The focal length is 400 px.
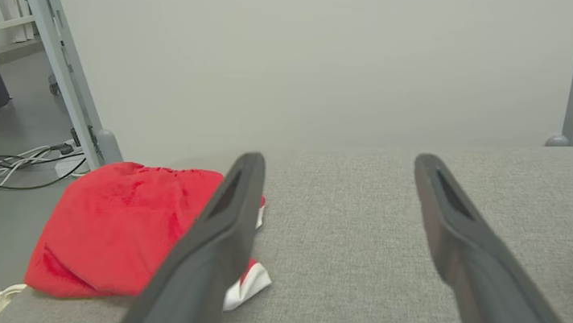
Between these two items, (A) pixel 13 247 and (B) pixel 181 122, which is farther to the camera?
(A) pixel 13 247

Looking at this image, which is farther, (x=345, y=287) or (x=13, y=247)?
(x=13, y=247)

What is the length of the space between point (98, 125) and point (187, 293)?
0.980 metres

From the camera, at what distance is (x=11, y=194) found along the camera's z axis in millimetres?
1254

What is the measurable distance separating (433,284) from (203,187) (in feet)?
0.704

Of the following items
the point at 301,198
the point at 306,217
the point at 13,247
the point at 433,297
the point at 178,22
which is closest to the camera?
the point at 433,297

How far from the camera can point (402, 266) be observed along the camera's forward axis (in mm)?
278

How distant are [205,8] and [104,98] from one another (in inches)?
13.15

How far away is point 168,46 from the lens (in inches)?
31.38

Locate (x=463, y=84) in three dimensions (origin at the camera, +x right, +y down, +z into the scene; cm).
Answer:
(31.5, -13.5, 65.2)

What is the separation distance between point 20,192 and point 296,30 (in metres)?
1.017

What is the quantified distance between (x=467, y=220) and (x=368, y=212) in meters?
0.271

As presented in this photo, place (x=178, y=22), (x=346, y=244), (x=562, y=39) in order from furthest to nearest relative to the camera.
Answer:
(x=178, y=22) → (x=562, y=39) → (x=346, y=244)

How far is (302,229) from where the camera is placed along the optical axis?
0.337m

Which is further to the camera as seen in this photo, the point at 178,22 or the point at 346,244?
the point at 178,22

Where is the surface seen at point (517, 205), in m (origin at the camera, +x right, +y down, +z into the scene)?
(0.198, 0.039, 0.311)

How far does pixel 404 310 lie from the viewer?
9.70 inches

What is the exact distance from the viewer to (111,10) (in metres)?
0.797

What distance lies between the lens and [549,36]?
0.572m

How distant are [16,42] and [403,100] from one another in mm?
3381

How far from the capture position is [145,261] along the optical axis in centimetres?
29.5

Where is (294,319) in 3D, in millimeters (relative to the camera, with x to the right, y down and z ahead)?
(7, 102, 260)

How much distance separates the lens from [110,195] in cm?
36.8
